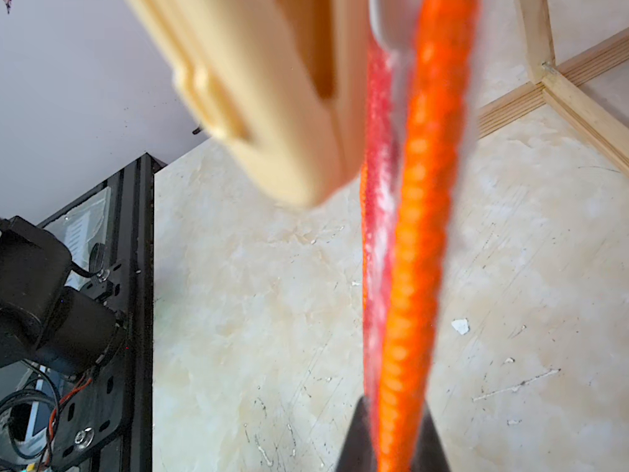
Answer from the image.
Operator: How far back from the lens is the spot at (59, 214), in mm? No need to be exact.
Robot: 726 millimeters.
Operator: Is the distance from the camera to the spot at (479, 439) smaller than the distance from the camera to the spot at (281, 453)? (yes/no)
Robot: Yes.
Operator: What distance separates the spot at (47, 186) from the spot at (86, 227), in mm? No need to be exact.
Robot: 121 millimeters.
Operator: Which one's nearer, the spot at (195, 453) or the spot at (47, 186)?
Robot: The spot at (195, 453).
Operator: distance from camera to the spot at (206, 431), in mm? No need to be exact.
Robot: 373 millimeters.
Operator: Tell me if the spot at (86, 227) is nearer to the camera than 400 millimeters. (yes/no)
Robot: No.
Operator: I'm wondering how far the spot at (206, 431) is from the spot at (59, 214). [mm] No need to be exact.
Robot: 498 millimeters.
